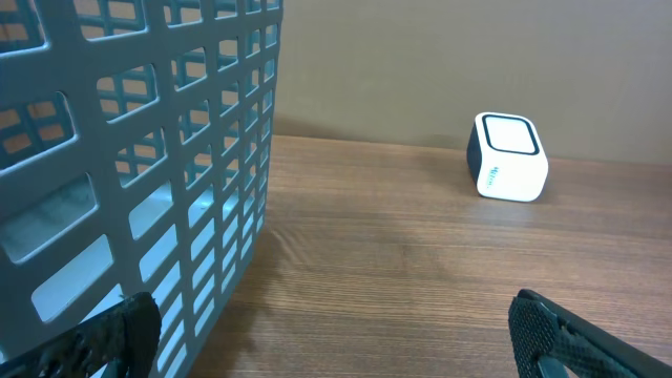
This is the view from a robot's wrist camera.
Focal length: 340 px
[INFO] the white barcode scanner ahead of fingertips along the gripper's pointing direction: 14 inches
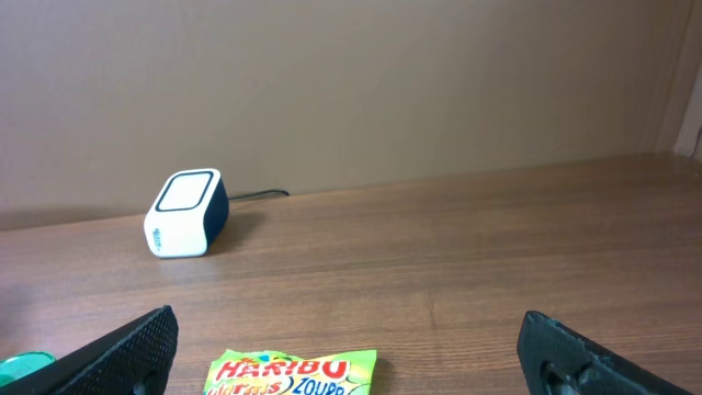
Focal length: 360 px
[INFO] the white barcode scanner ahead of fingertips along the gripper's pointing direction: 14 inches
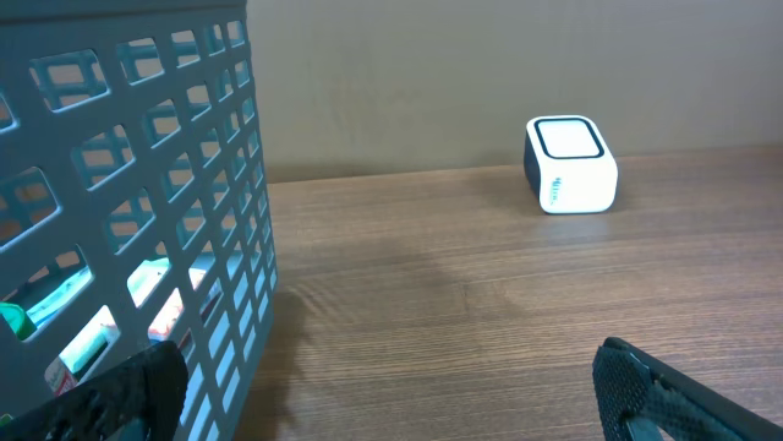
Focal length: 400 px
[INFO] the white barcode scanner ahead of fingertips along the gripper's pointing direction: 15 inches
